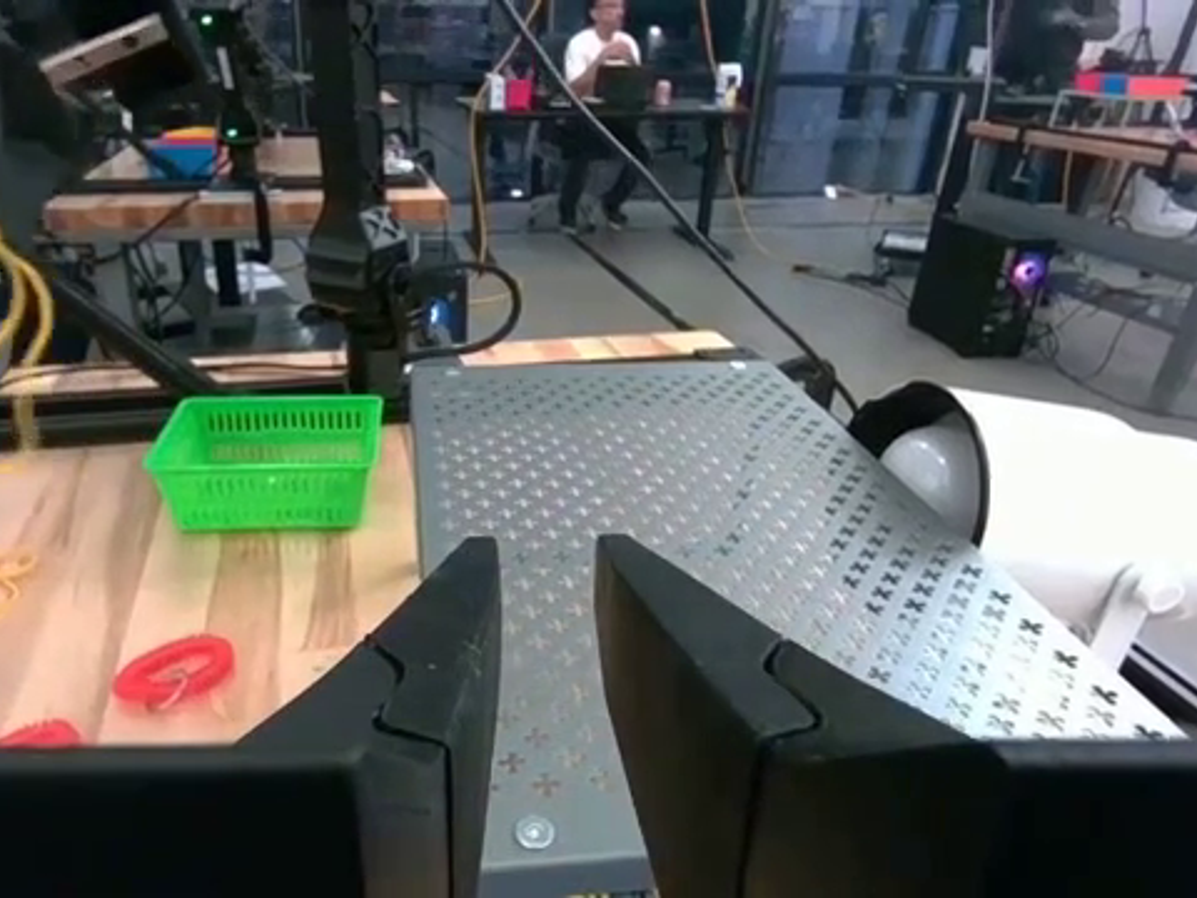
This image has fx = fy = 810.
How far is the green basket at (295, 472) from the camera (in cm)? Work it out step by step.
Physical span ≈ 14.9 cm
Edges: (145, 463), (372, 463)
Apparent span = 372 - 145 = 227 px
Distance from the camera = focal length · physical span / apparent span = 810 · 14.9 / 227 = 53.2 cm
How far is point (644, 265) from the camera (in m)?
4.328
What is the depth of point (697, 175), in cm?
485.1
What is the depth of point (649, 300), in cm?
367.3
